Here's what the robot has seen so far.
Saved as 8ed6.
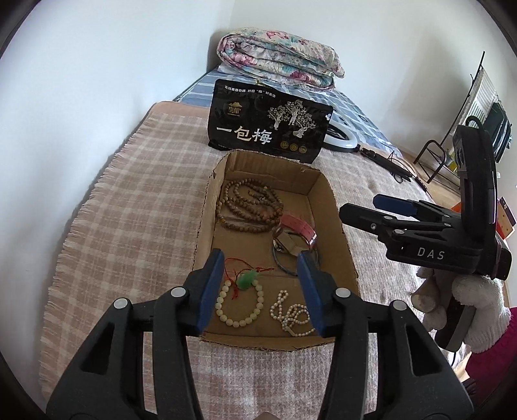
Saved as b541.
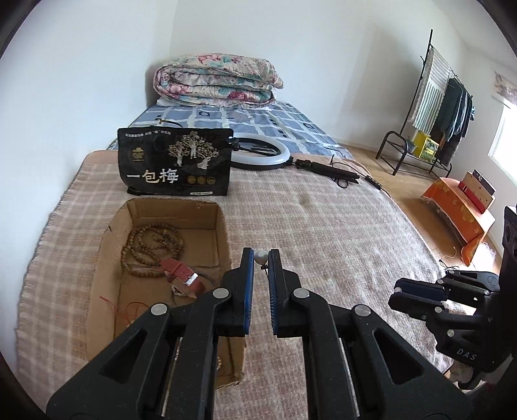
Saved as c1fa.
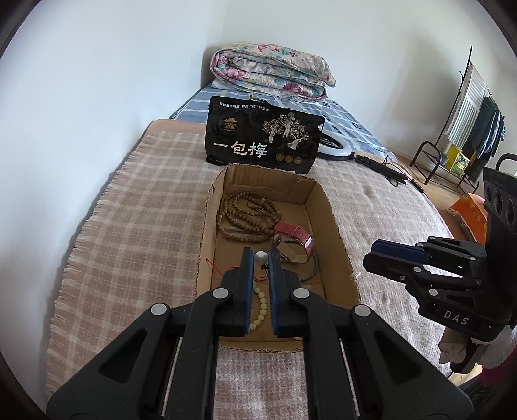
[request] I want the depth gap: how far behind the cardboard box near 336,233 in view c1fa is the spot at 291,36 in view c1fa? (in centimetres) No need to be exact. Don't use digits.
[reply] Eighty-seven centimetres
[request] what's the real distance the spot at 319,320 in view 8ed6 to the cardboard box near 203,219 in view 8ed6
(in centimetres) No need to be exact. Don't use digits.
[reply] Seventeen centimetres
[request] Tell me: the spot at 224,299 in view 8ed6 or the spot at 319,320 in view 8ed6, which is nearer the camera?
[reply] The spot at 319,320 in view 8ed6
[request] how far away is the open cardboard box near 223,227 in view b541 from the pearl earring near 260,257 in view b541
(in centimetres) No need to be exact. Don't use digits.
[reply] Sixteen centimetres
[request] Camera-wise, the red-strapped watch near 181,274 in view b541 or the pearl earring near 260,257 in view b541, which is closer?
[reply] The pearl earring
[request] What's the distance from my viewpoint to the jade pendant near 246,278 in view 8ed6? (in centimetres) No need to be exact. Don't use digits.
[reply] Twenty-two centimetres
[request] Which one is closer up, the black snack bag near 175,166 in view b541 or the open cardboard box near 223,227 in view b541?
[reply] The open cardboard box
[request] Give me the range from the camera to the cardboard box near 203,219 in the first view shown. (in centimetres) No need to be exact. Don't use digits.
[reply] Twenty-one centimetres
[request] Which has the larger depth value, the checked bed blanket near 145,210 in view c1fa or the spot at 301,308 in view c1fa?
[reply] The checked bed blanket near 145,210 in view c1fa
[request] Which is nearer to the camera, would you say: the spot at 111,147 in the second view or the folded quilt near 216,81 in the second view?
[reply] The spot at 111,147 in the second view
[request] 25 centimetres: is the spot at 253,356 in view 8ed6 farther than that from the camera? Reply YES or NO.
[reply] NO
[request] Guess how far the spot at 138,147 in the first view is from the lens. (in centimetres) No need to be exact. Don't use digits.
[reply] Thirty-five centimetres
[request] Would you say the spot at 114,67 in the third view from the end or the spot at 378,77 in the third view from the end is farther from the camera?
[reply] The spot at 378,77 in the third view from the end
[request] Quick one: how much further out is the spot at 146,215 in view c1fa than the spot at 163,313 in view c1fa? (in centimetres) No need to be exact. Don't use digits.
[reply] Twenty-two centimetres
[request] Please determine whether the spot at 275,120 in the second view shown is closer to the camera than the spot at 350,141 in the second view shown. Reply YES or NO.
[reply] YES
